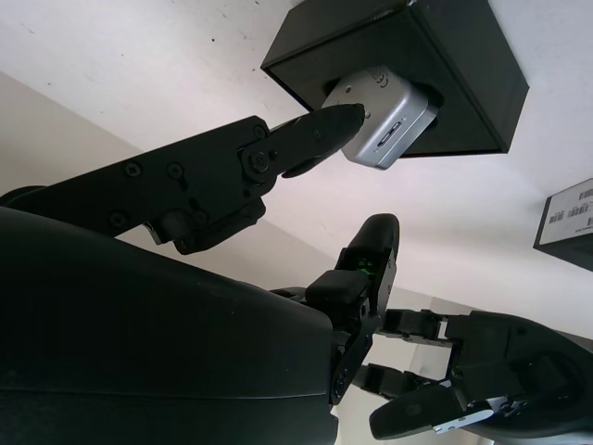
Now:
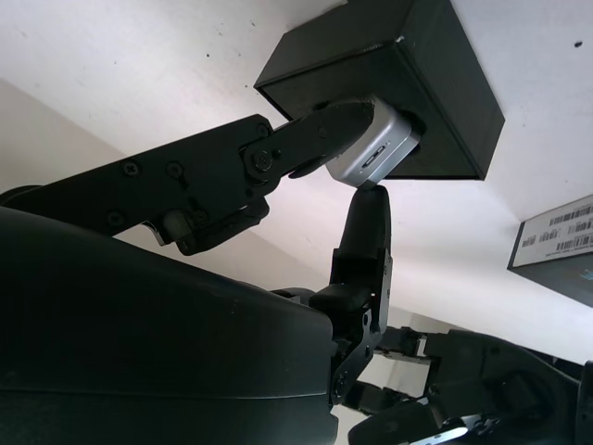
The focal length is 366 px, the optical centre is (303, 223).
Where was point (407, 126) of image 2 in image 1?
[423, 99]
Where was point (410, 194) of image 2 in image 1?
[428, 173]
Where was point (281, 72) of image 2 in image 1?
[288, 50]
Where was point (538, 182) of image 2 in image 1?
[566, 153]
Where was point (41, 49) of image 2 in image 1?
[49, 47]
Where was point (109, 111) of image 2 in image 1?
[120, 106]
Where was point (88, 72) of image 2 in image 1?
[96, 67]
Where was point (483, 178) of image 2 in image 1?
[506, 151]
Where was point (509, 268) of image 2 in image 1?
[535, 246]
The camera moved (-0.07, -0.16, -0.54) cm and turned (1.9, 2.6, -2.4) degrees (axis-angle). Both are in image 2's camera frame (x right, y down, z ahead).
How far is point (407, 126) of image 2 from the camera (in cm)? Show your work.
Same point in image 1: (423, 99)
Lens distortion: small
With the camera's turn undone = (423, 99) rotated by (-1.9, -2.6, 2.4) degrees = (408, 119)
Parallax in y = 119 − 126 = -7 px, too small to triangulate
Depth ≈ 14.6 cm
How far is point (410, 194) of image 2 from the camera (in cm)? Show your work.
Same point in image 1: (428, 173)
Lens distortion: small
With the camera's turn undone = (428, 173) rotated by (-1.9, -2.6, 2.4) degrees = (411, 191)
Parallax in y = 191 − 194 = -3 px, too small to triangulate
Depth ≈ 30.5 cm
